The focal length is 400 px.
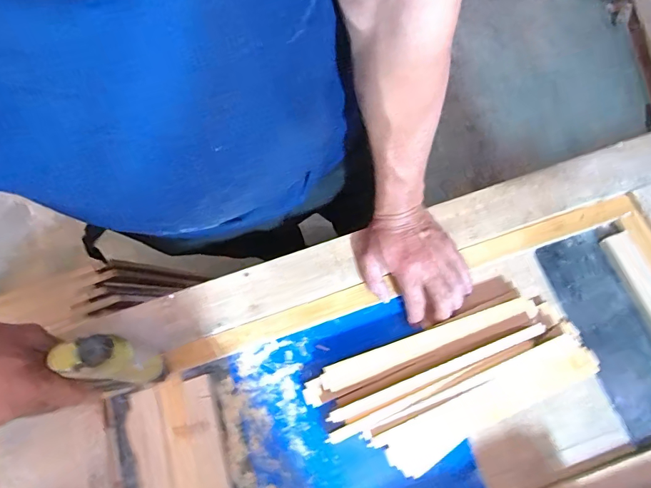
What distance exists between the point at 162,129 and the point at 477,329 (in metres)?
0.39

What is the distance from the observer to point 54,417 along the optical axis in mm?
485

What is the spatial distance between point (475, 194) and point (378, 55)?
0.26 meters

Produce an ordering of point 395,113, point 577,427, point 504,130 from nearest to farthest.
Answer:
point 395,113
point 577,427
point 504,130

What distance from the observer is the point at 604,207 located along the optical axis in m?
0.51

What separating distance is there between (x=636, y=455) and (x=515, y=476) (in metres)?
0.14

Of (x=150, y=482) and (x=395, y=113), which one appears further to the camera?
(x=150, y=482)

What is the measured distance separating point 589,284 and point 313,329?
350 millimetres

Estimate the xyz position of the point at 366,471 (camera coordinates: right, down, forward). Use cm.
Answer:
(4.6, 25.3, 44.5)

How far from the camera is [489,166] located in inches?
54.13

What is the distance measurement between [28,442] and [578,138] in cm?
165.0

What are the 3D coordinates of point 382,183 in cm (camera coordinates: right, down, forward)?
(6.3, -6.5, 43.4)

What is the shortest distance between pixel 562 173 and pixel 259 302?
1.427ft

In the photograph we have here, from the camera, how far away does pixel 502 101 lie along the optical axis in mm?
1658

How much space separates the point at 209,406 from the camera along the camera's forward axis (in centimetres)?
47.8

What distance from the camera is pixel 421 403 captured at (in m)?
0.45

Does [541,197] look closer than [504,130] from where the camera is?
Yes

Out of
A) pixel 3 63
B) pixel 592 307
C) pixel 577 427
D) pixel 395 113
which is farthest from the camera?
pixel 592 307

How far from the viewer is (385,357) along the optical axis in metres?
0.47

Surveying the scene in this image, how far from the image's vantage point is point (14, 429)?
0.50 meters

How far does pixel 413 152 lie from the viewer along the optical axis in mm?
398

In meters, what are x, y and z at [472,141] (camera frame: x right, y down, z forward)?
(0.538, -0.372, 1.432)

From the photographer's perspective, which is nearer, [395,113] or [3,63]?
[3,63]
